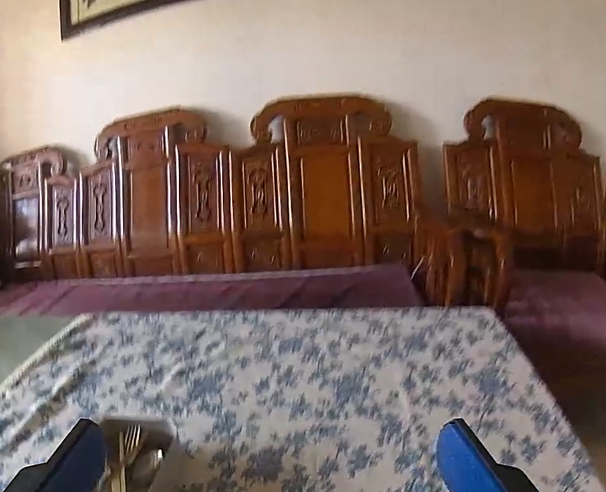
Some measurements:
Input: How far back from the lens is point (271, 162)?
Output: 1.5 meters
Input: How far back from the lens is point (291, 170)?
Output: 1.5 meters
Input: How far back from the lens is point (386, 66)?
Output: 1.4 meters
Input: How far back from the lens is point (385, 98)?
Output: 1.5 meters
